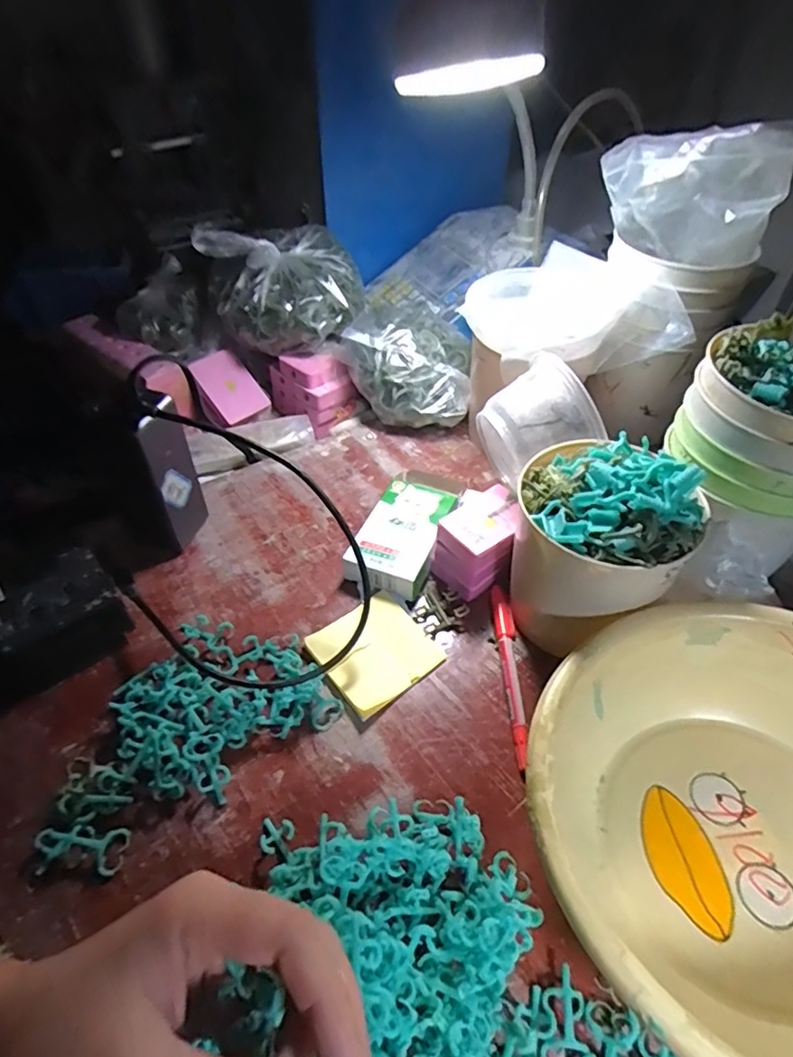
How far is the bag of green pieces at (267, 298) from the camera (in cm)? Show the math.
Edge pixels: (211, 290), (364, 290)
True size parallel to the image plane ~ 15.7 cm
Size in the image = 364 - 211 = 153 px
Focal length ~ 560 px
Distance = focal length * true size / size in the image = 560 * 15.7 / 153 = 57.5 cm
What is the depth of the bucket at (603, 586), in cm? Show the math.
Edge pixels: (532, 458), (649, 605)
True size parallel to the image plane ~ 12.8 cm
Size in the image = sqrt((649 - 532)**2 + (605 - 458)**2) = 188 px
Distance = focal length * true size / size in the image = 560 * 12.8 / 188 = 38.1 cm
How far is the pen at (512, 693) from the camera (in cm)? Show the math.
Edge pixels: (492, 587), (525, 775)
True size parallel to the image plane ~ 13.5 cm
Size in the image = sqrt((525 - 492)**2 + (775 - 587)**2) = 191 px
Distance = focal length * true size / size in the image = 560 * 13.5 / 191 = 39.6 cm
